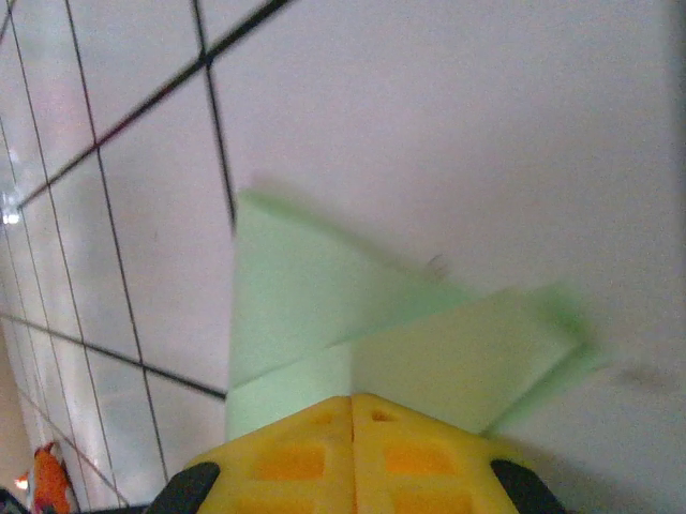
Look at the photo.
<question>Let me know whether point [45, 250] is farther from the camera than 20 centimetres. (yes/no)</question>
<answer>yes</answer>
